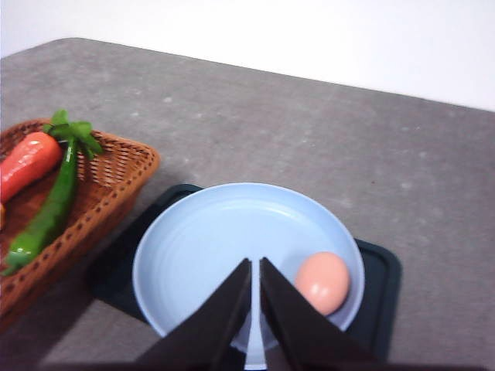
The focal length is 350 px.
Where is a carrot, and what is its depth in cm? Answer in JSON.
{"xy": [35, 156], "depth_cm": 37.9}
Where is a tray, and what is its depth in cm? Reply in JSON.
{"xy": [109, 276], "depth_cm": 32.7}
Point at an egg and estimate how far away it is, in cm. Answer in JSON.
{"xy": [322, 278], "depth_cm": 28.2}
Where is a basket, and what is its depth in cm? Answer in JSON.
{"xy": [112, 178], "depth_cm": 41.0}
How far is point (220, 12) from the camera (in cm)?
70.3
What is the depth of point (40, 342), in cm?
28.0
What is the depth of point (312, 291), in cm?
27.9
